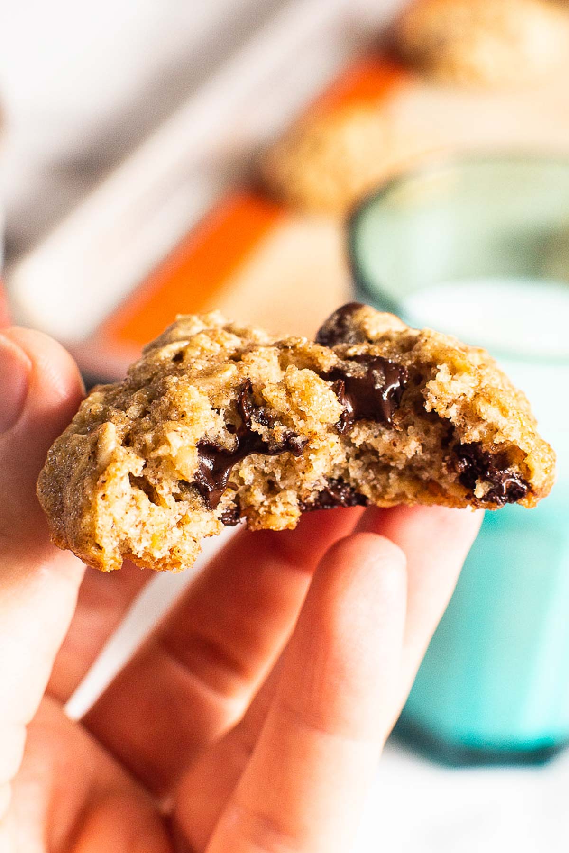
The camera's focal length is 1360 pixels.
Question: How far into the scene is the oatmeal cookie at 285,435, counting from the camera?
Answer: About 0.178 m.

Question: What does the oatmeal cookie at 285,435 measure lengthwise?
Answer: About 0.065 m.

